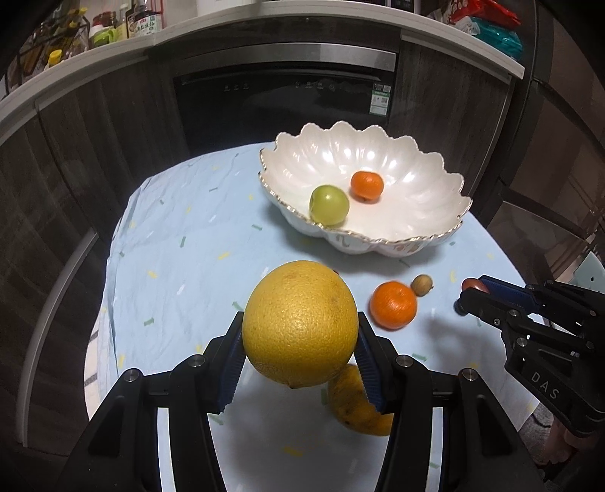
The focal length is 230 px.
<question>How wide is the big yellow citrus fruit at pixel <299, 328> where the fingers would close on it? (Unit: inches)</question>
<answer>1.9in</answer>
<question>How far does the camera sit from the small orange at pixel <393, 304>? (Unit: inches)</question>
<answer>7.4in</answer>
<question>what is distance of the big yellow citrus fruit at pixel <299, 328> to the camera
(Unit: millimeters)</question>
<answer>81mm</answer>
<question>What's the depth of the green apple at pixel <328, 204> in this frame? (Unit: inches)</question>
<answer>9.9in</answer>
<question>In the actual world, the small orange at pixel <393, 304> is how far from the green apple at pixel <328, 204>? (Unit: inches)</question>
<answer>5.0in</answer>
